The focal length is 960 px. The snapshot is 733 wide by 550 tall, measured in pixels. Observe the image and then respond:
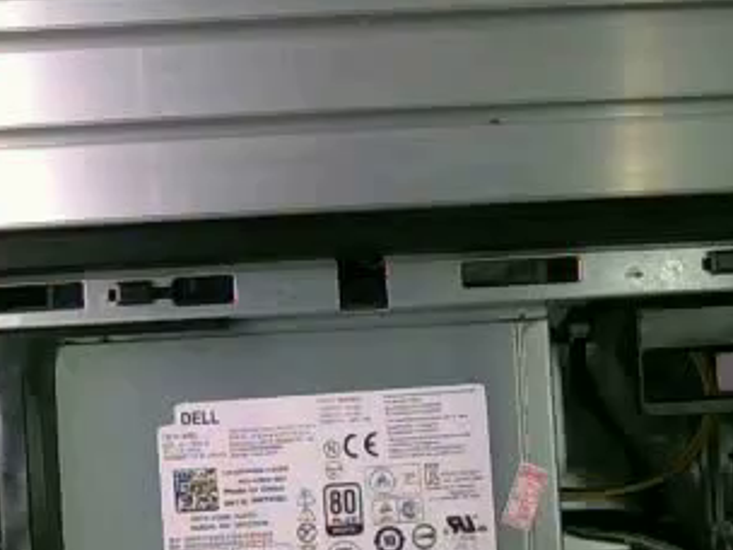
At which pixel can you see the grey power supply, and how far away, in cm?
[292, 500], 21.8 cm

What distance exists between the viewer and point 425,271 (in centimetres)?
21.7

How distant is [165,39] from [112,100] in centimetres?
3.2

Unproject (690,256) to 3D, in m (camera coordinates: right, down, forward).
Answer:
(0.074, -0.004, 0.223)

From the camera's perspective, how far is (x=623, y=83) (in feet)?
1.321

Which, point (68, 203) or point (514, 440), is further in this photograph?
point (68, 203)

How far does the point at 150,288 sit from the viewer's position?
211 mm

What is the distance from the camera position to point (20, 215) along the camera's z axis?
37.6cm

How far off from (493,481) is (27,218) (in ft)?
0.775

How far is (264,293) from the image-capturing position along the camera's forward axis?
21.4cm

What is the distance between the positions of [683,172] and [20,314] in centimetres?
28.5

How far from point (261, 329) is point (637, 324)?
0.090 metres

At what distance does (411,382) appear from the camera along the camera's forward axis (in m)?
0.223

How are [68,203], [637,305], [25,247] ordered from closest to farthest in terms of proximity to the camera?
[25,247] → [637,305] → [68,203]

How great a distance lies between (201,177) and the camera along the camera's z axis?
0.383 metres

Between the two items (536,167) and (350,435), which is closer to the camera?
(350,435)

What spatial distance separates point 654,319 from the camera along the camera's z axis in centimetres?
23.1

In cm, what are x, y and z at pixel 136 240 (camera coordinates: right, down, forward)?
(-5.1, -0.8, 21.0)
